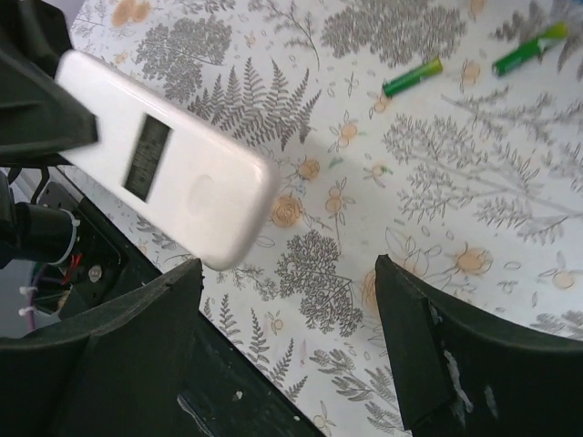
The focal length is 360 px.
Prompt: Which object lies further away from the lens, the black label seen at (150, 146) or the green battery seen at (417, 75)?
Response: green battery

